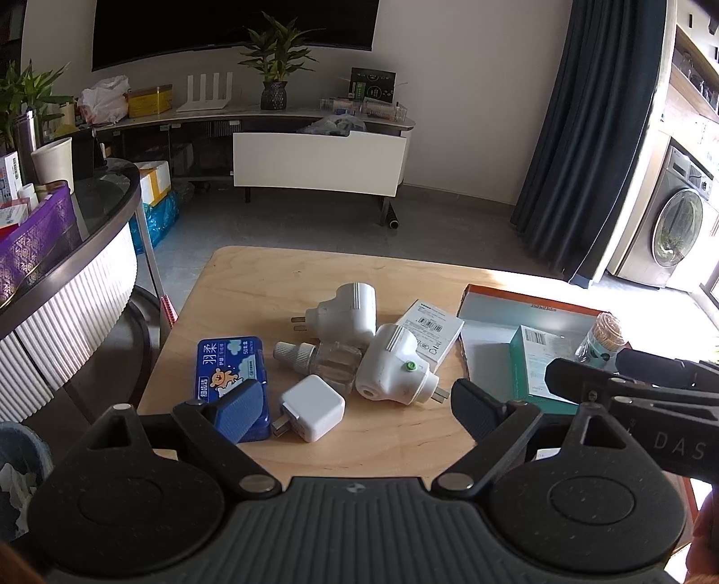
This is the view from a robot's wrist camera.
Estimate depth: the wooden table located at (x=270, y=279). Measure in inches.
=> 15.6 in
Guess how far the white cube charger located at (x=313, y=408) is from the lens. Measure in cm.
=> 24.0 cm
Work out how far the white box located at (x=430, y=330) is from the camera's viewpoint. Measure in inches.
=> 12.7 in
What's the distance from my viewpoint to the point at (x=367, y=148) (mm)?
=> 1030 mm
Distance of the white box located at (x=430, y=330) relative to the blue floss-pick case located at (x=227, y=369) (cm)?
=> 19.1 cm
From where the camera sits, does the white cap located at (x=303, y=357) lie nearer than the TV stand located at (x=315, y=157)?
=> Yes
